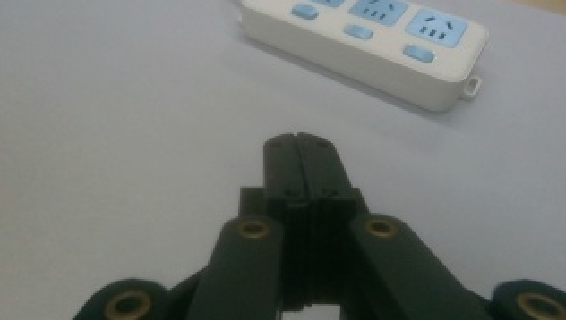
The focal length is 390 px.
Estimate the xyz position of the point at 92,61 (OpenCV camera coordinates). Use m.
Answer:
(-0.145, -0.075, 0.284)

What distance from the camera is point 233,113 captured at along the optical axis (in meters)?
0.254

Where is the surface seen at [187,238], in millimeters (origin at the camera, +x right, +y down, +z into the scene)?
(-50, 41, 201)

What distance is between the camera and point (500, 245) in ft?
0.673

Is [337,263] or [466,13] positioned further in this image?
[466,13]

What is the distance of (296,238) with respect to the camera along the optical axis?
0.264 ft

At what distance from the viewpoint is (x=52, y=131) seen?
0.794 feet

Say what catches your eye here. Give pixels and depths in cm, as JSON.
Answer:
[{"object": "strip", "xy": [360, 24], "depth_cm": 26.6}]

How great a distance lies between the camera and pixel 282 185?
8.5cm

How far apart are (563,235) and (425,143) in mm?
82

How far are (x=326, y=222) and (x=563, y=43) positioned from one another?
323 mm

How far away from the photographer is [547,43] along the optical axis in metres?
0.306

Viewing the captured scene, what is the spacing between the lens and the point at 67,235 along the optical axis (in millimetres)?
201

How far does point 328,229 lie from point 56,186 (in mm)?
196

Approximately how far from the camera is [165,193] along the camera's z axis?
21.7 centimetres

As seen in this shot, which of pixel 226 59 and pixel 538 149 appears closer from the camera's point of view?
pixel 538 149

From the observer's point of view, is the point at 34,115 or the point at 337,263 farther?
the point at 34,115

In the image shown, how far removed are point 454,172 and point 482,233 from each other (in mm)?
38
